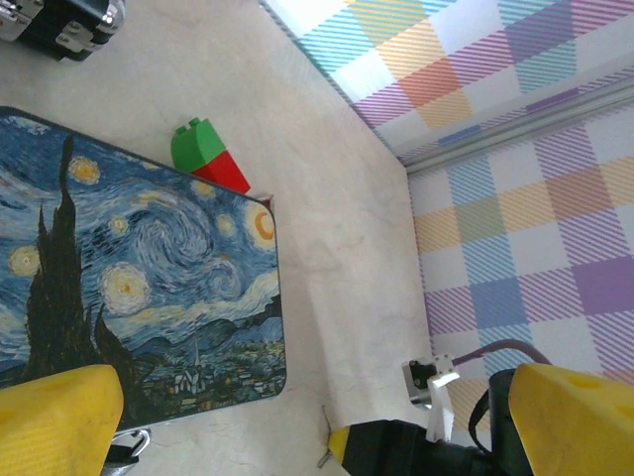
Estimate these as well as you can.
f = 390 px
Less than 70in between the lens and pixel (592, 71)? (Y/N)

Y.

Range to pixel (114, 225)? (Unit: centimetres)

Somewhere near 17.5cm.

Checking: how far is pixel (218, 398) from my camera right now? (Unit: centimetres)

I'd estimate 20.0cm.

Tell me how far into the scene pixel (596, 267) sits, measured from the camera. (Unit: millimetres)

Pixel (596, 267) sits about 661mm away.

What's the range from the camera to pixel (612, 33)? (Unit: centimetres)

60.4cm from the camera.

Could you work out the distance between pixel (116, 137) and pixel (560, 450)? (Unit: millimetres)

Around 296mm, point to point.

